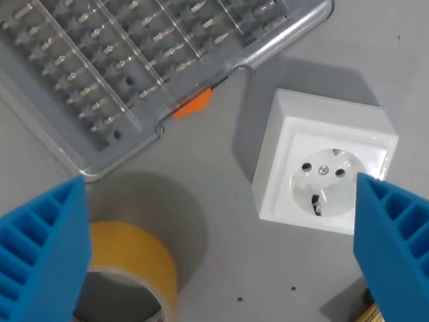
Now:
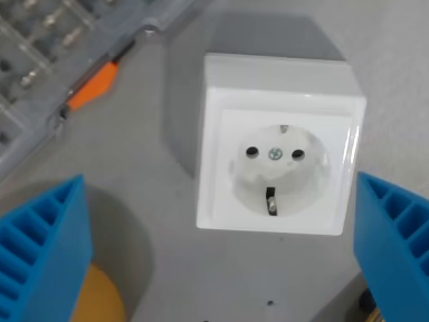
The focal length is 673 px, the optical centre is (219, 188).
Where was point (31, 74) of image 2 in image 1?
[151, 89]
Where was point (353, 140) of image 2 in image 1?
[385, 166]
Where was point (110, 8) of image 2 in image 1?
[215, 48]
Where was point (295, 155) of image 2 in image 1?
[338, 173]
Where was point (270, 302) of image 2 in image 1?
[293, 288]
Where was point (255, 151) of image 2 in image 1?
[308, 166]
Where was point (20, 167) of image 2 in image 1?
[124, 158]
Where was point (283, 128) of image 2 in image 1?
[335, 151]
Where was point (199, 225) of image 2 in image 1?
[262, 217]
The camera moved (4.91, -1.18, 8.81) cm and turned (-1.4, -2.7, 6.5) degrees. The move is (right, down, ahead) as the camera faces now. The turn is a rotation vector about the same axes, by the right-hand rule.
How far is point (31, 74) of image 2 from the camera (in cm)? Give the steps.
Match in image 1: (151, 89)
Lens distortion: small
Corrected for the turn = (151, 89) rotated by (1.4, 2.7, -6.5) degrees = (171, 79)
Parallax in x = 171 - 31 = 140 px
Pixels from centre = 171 - 219 = -48 px
Depth = (focal length × move right - pixels from centre × move ahead) / parallax = (673 × 4.91 - (-48) × 8.81) / 140 = (3304.43 - (-422.88)) / 140 = 3727.31 / 140 = 26.6 cm
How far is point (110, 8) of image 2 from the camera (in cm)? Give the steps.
Match in image 1: (215, 48)
Lens distortion: small
Corrected for the turn = (215, 48) rotated by (1.4, 2.7, -6.5) degrees = (230, 30)
Parallax in x = 230 - 110 = 120 px
Pixels from centre = 230 - 219 = 11 px
Depth = (focal length × move right - pixels from centre × move ahead) / parallax = (673 × 4.91 - 11 × 8.81) / 120 = (3304.43 - 96.91) / 120 = 3207.52 / 120 = 26.7 cm
